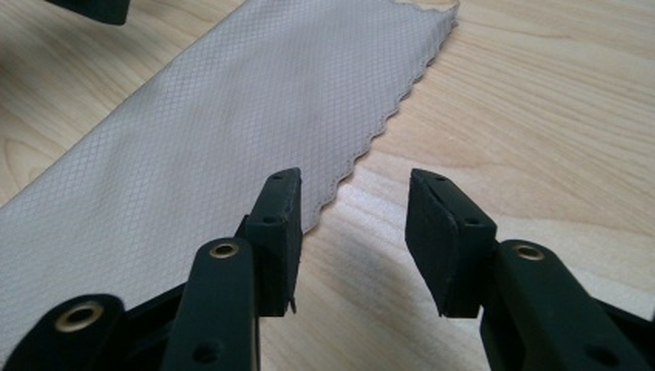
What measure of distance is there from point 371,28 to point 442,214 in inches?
6.13

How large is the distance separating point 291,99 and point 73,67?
0.142 metres

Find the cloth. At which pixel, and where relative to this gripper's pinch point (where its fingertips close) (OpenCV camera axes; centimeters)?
[232, 116], offset (-5.6, -4.1, 5.7)

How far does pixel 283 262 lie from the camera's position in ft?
0.231

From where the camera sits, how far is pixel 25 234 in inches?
5.72

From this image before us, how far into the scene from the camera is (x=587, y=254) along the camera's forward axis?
0.395ft

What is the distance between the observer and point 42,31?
0.735 ft

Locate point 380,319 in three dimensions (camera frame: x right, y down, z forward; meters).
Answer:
(0.019, 0.046, 0.116)

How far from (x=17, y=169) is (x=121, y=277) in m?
0.091

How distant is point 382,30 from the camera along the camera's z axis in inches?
7.65

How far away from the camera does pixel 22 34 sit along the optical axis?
0.224 metres

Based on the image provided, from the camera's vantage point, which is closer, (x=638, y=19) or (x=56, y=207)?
(x=56, y=207)

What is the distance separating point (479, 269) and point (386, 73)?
0.130 meters

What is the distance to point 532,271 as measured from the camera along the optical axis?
61 mm

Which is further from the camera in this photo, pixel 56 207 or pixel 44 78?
pixel 44 78

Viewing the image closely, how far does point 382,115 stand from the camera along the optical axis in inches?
6.36

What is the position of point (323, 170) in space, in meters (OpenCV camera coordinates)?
(-0.001, -0.006, 0.148)

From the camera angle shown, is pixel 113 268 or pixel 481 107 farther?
pixel 481 107
